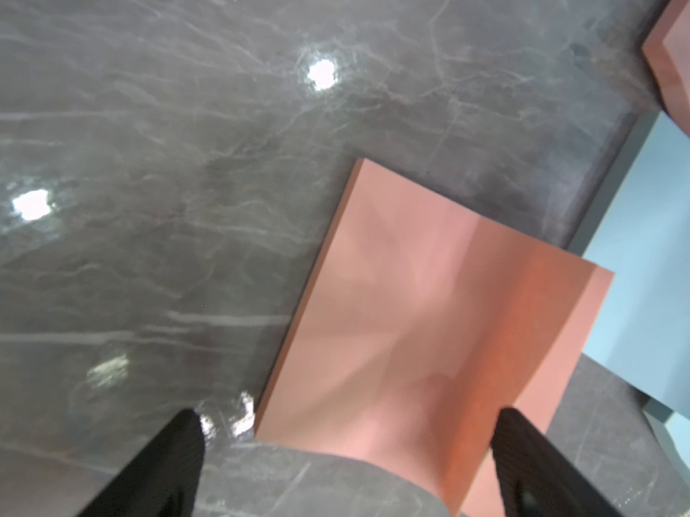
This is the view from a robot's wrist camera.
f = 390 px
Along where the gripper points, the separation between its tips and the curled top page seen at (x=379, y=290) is 26 millimetres.
